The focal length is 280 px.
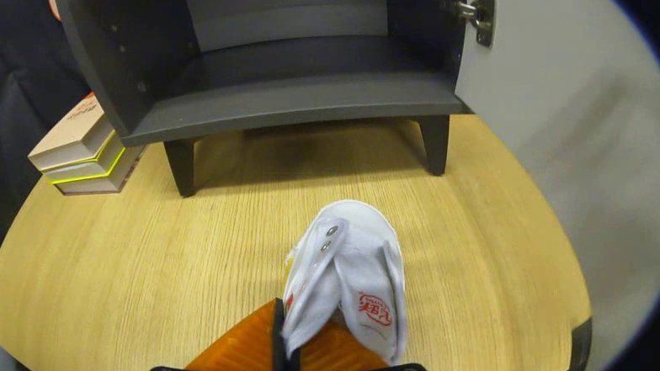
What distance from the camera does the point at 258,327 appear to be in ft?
0.359

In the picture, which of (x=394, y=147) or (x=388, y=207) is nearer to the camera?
(x=388, y=207)

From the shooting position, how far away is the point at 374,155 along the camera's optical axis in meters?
0.345

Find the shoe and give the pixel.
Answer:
(348,272)

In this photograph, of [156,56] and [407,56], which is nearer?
[156,56]

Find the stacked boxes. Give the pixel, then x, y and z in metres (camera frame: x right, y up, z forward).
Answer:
[82,151], at (-0.303, 0.052, 0.240)

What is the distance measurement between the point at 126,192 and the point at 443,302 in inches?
15.78

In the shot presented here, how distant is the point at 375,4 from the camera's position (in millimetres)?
335

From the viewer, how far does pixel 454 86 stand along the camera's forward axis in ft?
0.789

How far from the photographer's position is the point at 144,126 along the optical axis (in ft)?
0.684

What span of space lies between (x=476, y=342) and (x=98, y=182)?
1.596 ft

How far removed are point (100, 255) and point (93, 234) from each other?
4.8 cm

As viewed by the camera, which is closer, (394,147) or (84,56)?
(84,56)

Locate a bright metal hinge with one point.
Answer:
(480,14)

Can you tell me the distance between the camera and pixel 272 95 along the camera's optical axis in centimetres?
22.9

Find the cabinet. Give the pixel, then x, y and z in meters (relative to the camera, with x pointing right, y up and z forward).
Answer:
(276, 100), at (-0.044, 0.084, 0.223)

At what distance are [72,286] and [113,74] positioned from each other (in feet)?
0.874

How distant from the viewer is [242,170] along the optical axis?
1.076 feet

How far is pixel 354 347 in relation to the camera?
9.4 centimetres

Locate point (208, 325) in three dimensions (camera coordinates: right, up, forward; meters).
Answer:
(-0.093, -0.131, 0.180)

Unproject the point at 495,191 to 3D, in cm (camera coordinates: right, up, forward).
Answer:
(20.4, -0.7, 29.4)

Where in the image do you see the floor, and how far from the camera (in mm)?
(141, 257), 227 mm
